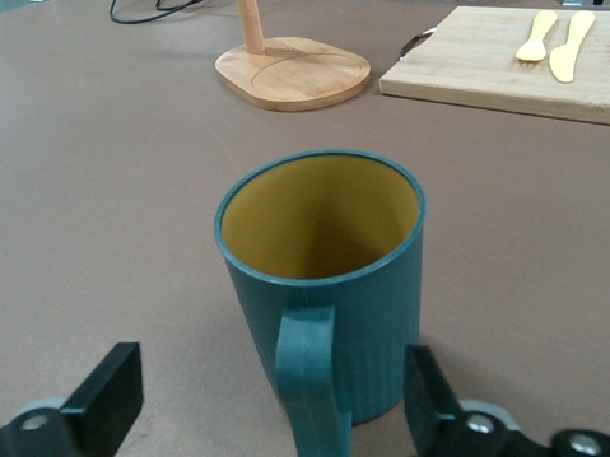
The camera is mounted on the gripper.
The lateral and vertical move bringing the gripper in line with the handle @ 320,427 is 0.6 inches to the right and 0.8 inches down.
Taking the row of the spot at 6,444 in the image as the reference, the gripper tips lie above it.
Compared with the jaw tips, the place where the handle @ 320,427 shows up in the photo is lower.
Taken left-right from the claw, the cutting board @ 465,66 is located 6.6 inches to the right.
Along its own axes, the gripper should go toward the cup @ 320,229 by 0.7 inches to the right and 1.4 inches up.
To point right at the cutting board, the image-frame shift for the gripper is up.
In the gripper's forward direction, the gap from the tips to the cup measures 3.6 inches.
